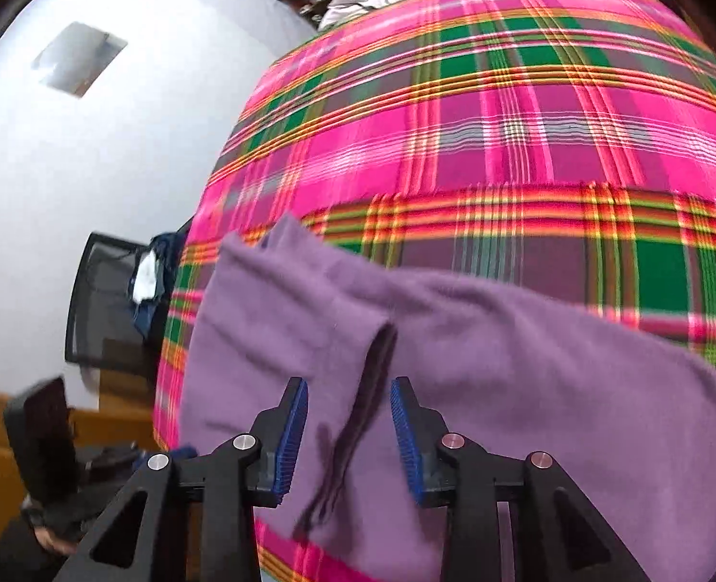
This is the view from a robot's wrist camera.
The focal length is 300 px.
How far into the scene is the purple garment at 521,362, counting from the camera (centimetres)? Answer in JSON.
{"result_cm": 10.6}

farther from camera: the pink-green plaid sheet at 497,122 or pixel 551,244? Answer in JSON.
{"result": "pink-green plaid sheet at 497,122"}

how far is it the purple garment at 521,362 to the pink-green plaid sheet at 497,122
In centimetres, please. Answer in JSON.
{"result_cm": 15.9}

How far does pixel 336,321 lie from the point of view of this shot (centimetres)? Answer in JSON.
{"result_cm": 15.6}

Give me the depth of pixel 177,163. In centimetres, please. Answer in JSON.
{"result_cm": 99.6}

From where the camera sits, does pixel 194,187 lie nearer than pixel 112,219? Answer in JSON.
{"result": false}

